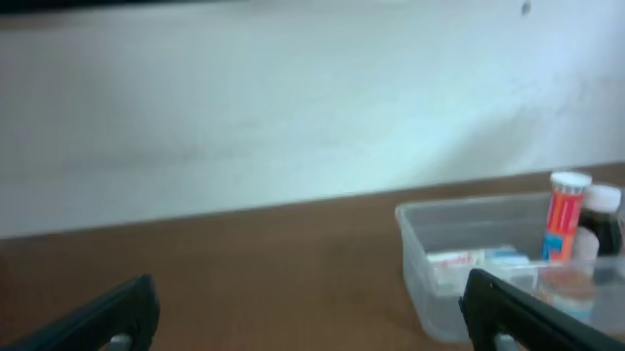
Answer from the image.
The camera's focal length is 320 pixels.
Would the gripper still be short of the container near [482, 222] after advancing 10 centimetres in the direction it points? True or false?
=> true
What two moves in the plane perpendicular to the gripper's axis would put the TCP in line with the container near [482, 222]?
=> 215 millimetres to the right, then 157 millimetres down
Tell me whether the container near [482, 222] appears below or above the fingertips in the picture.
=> above
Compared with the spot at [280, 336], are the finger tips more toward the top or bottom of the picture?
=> top
